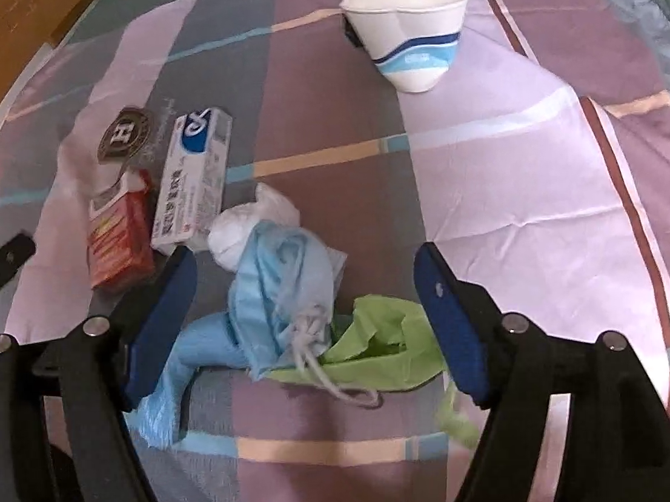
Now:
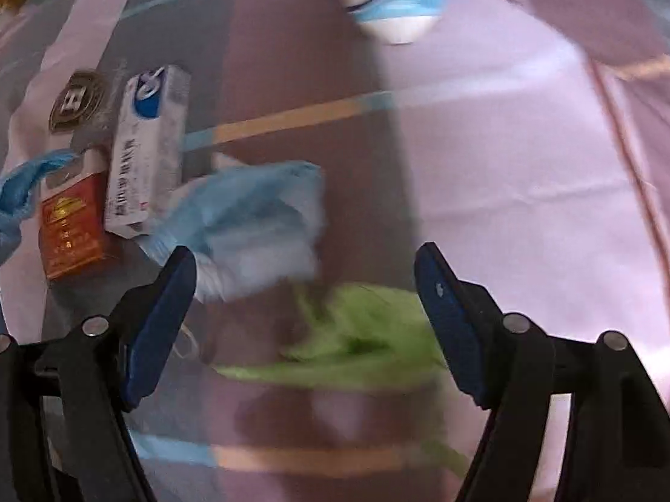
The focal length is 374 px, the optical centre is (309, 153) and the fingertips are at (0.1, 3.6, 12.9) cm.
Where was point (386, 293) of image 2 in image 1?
[399, 304]
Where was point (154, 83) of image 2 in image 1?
[201, 122]
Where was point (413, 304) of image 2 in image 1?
[419, 311]
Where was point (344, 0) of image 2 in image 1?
[371, 53]
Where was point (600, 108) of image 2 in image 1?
[594, 144]
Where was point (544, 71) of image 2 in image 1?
[544, 113]
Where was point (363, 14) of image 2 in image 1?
[386, 66]
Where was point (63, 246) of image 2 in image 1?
[103, 258]
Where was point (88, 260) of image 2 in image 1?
[122, 269]
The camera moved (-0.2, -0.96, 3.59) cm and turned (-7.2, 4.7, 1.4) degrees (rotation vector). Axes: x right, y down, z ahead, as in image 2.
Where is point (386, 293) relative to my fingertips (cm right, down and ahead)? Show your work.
Same point in image 1: (399, 304)
Lens distortion: large, but it mostly cancels out here
Without the rotation = (399, 304) rotated by (7.2, -4.7, -1.4) degrees = (367, 248)
Shift in y = 248 - 293 = -45 px
Pixels from centre = 248 - 153 = 95 px
Depth = (focal length × move down - pixels from centre × move ahead) / shift = (374 × (-0.96) - 95 × 3.59) / (-45) = (-359.04 - 341.05) / (-45) = -700.09 / (-45) = 15.6 cm
Right of the camera ≈ 3.4 cm
Down from the camera ≈ 6.3 cm
Offset = (right, down, depth) - fingertips = (3.4, 6.3, 15.6) - (0.1, 3.6, 12.9) = (3.3, 2.7, 2.7) cm
Between the fingers? no
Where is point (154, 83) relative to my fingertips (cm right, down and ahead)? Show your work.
Same point in image 1: (201, 122)
Lens distortion: small
Without the rotation = (201, 122) rotated by (7.2, -4.7, -1.4) degrees = (163, 76)
Shift in x = 163 - 154 = 9 px, too small to triangulate
Estimated depth ≈ 27.1 cm
Right of the camera ≈ -12.1 cm
Down from the camera ≈ -5.5 cm
Offset = (right, down, depth) - fingertips = (-12.1, -5.5, 27.1) - (0.1, 3.6, 12.9) = (-12.2, -9.1, 14.2) cm
Between the fingers? no
